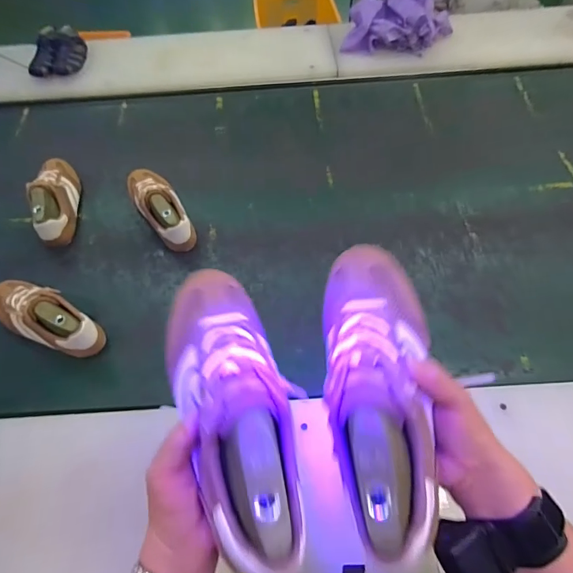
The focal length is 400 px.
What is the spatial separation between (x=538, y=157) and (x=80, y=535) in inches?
46.70

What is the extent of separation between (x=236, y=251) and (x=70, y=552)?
55.6 cm

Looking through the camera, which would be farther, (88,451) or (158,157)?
(158,157)

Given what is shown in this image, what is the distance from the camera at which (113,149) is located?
0.998 m

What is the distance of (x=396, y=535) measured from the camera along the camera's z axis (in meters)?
0.250

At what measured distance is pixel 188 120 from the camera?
105.7 cm

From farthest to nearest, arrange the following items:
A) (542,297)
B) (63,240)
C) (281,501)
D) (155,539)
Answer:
1. (63,240)
2. (542,297)
3. (155,539)
4. (281,501)

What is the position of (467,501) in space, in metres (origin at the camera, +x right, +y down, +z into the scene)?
(0.140, 0.166, 0.319)

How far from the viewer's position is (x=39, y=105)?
3.529 feet

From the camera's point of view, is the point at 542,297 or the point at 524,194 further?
the point at 524,194

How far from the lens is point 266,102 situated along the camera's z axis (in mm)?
1076

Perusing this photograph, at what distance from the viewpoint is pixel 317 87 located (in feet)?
3.545

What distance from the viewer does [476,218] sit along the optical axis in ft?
2.726

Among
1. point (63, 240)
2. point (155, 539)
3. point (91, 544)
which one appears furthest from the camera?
point (63, 240)

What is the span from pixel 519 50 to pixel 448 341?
3.021ft

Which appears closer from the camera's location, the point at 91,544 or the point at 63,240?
the point at 91,544

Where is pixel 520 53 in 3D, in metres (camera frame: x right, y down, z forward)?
(0.651, -0.652, 1.081)

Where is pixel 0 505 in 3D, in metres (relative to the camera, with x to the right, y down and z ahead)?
(-0.412, 0.314, 0.592)

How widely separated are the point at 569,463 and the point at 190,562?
21.61 inches

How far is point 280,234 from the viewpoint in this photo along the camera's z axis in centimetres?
83.7

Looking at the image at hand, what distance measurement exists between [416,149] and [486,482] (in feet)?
2.694

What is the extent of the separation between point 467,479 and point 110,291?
0.689m

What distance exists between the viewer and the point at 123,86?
1092mm
